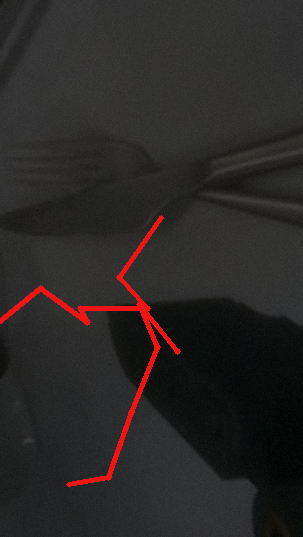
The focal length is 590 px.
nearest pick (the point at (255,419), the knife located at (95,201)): The point at (255,419).
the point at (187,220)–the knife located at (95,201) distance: 40mm.
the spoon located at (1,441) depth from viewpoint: 344mm.
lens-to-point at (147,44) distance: 214mm.
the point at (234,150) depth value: 203mm.
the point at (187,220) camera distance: 228mm.
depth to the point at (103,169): 244mm.
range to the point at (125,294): 259mm.
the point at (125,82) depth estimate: 226mm.
